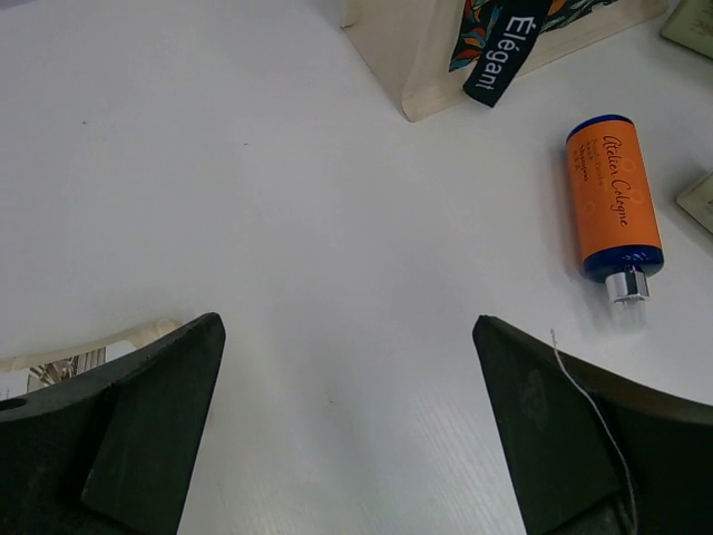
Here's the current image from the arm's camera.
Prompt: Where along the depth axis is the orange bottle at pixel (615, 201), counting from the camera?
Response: 338 mm

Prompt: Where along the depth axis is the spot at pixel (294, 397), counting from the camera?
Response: 332 mm

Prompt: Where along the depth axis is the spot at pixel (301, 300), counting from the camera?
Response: 359 mm

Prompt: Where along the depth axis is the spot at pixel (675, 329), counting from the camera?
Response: 355 mm

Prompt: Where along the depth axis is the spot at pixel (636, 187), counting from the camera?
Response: 340 mm

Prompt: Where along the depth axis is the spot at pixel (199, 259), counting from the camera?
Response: 371 mm

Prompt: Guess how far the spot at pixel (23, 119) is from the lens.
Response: 419 mm

